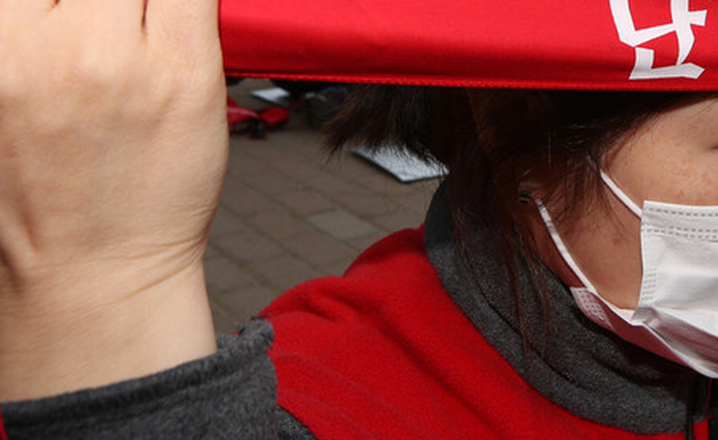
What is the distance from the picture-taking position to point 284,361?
1.22 m

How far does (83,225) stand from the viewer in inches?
28.4

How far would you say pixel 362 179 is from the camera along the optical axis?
6.59 m

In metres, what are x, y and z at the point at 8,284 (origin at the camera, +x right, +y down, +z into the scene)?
(-0.22, 0.04, 0.73)

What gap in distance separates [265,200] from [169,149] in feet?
18.6

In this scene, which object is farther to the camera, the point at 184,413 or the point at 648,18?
the point at 648,18

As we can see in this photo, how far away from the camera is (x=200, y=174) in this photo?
29.6 inches

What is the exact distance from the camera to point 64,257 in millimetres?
722

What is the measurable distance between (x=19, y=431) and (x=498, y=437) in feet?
2.10

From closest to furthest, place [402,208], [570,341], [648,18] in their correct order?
[648,18] < [570,341] < [402,208]

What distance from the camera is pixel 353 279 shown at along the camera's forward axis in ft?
4.58

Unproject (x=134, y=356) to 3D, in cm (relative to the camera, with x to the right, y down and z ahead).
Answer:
(-14, 9, 74)

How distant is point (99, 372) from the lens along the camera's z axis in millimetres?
738

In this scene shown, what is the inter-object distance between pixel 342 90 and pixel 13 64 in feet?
22.7

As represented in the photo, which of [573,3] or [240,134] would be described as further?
[240,134]

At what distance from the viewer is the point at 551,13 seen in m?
0.97

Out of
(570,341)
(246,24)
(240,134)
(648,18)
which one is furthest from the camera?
(240,134)

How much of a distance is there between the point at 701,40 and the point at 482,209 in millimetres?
389

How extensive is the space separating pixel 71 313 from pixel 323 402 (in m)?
0.47

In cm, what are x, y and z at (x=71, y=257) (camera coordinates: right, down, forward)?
(-18, 2, 72)

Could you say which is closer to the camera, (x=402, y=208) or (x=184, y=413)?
(x=184, y=413)

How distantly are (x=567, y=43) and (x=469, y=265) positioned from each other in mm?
417

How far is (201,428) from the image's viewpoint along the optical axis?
29.5 inches
